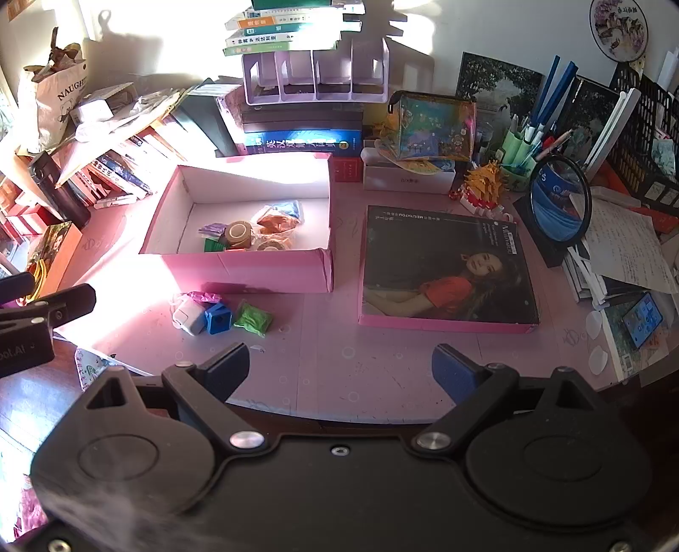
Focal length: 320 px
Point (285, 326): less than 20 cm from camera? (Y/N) N
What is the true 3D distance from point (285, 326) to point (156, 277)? 25.5 cm
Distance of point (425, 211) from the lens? 52.0 cm
